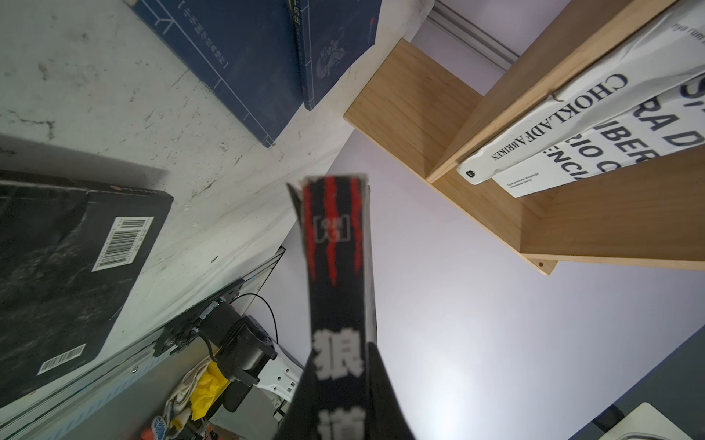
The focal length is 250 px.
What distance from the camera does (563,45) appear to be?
0.626ft

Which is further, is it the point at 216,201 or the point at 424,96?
the point at 424,96

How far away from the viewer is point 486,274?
0.678 meters

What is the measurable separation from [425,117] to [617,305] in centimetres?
66.9

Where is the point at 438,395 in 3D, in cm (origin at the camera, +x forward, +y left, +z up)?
(74.2, -27.8, -50.1)

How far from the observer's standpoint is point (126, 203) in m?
0.164

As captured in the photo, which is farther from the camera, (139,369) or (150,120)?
(139,369)

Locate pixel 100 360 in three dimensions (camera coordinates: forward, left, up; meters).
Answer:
(0.287, 0.285, -0.157)

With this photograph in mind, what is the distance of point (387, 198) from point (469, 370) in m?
0.521

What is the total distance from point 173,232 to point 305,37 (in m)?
0.220

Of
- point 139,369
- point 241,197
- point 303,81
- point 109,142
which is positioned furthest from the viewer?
point 139,369

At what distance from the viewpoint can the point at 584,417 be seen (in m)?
0.664

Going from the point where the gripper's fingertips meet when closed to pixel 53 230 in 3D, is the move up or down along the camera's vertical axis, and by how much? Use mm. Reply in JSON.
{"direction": "up", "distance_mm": 44}

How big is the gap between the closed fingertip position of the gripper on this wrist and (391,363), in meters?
0.776

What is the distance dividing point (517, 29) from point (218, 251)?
0.728 m

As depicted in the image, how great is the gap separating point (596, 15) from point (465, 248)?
1.902 feet

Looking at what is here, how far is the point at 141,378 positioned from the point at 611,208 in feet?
2.492

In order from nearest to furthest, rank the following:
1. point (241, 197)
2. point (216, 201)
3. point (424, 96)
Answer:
1. point (216, 201)
2. point (241, 197)
3. point (424, 96)

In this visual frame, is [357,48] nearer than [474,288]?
Yes

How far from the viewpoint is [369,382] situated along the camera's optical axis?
0.064m

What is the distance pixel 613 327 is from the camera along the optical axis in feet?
2.060

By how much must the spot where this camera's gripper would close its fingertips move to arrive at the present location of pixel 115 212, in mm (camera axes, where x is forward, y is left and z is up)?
(65, 147, 53)

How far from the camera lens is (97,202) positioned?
0.145 metres

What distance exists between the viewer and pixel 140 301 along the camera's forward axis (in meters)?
0.281

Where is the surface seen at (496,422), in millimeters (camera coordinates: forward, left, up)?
(714, -437, -556)

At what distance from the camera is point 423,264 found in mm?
710

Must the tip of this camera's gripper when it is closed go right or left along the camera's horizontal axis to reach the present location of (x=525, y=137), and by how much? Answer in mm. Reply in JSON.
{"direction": "right", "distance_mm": 175}
